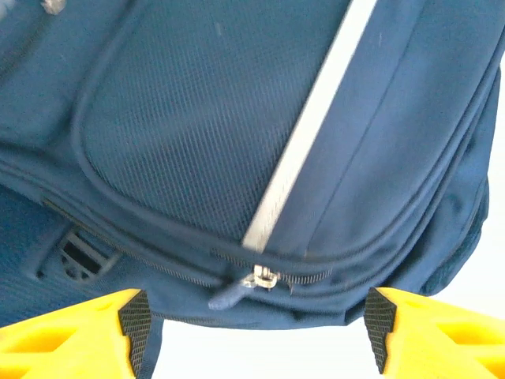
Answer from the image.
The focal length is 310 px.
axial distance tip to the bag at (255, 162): 2.6 inches
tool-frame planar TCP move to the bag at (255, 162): 0.0 inches left, 0.8 inches up
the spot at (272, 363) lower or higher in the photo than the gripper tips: lower
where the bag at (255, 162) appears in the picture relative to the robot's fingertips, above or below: above
